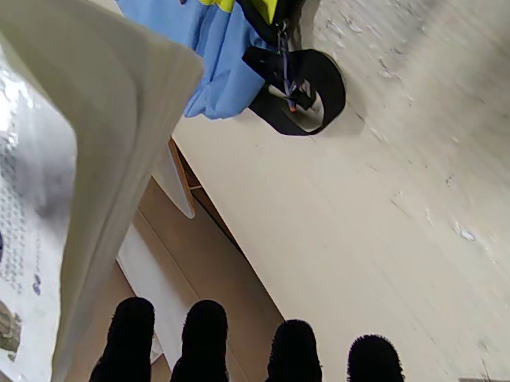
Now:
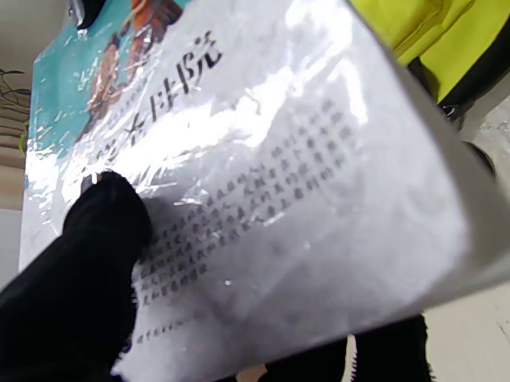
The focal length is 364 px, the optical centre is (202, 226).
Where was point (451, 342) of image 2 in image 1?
[365, 231]
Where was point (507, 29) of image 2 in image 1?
out of view
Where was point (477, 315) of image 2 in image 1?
[374, 200]
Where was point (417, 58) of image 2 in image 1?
out of view
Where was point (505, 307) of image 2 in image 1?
[389, 184]
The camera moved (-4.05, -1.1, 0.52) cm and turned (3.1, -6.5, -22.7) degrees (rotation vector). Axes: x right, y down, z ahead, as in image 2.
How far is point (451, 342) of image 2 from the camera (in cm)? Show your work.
In image 1: (365, 231)
Lens distortion: small
With the camera's turn undone = (365, 231) rotated by (-3.1, 6.5, 22.7) degrees = (398, 326)
Parallax in x = 398 - 451 = -53 px
Pixels from centre = 398 - 202 = 196 px
Depth = (focal length * move right - pixels from centre * move ahead) / parallax = (364 * (-4.05) - 196 * 0.52) / (-53) = (-1474.2 - 101.92) / (-53) = -1576.12 / (-53) = 29.7 cm
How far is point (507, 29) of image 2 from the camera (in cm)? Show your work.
In image 1: out of view, so can't triangulate
Depth by eye ~ 22.0 cm
